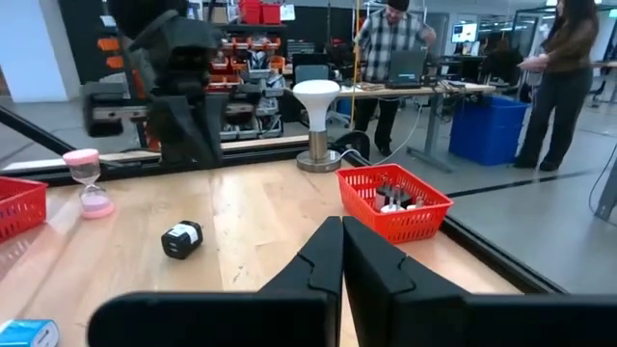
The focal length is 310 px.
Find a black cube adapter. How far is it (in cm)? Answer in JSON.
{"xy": [183, 237], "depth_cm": 37.6}
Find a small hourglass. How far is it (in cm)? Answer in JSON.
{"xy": [80, 159], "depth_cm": 44.3}
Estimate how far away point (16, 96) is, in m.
4.055
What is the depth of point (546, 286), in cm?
31.2
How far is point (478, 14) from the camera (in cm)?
470.7
